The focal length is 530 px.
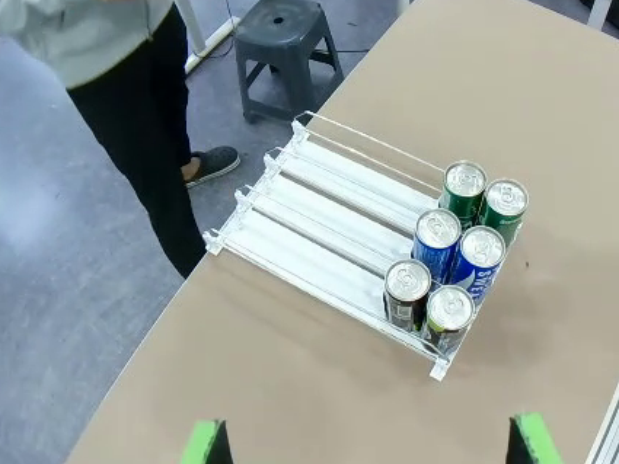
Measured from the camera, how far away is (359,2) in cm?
232.6

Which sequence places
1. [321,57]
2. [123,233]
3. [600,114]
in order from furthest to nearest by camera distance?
[321,57]
[123,233]
[600,114]

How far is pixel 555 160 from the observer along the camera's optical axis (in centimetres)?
76.0

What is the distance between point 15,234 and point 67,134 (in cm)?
50.7

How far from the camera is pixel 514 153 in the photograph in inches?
30.54

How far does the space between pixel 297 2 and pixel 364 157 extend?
1.155 metres

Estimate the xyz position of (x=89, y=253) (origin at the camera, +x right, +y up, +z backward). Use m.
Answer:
(-0.826, -0.072, -1.850)

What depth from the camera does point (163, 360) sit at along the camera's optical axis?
69.3cm

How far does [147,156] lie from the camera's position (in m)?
1.192

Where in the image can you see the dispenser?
(318, 210)

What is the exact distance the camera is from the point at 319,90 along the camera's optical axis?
2019 millimetres

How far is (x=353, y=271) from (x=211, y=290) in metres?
0.201

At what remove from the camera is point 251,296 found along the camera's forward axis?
2.365ft

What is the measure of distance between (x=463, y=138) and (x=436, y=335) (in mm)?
366

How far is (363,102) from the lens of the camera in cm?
85.8

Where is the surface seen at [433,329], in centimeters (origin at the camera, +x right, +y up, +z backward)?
(13.5, -10.7, -55.6)

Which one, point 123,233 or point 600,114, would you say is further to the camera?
point 123,233

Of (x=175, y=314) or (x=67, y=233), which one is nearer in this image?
(x=175, y=314)
